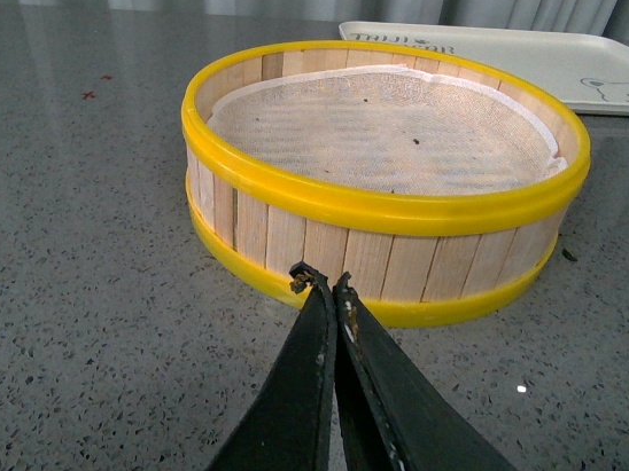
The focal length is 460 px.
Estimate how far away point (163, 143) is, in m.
0.34
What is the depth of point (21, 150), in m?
0.32
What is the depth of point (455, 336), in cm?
20.5
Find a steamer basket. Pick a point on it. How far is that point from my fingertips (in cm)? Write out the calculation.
Where the fingertips would meet: at (322, 300), depth ≈ 10.2 cm
Steamer basket: at (428, 259), depth ≈ 18.6 cm
Ahead = object depth - fingertip depth = 18.6 - 10.2 = 8.4 cm
Right of the fingertips ≈ 5.1 cm
Down from the fingertips ≈ 0.1 cm
Distance = √(ahead² + right² + down²) = √(8.4² + 5.1² + 0.1²) = 9.8 cm
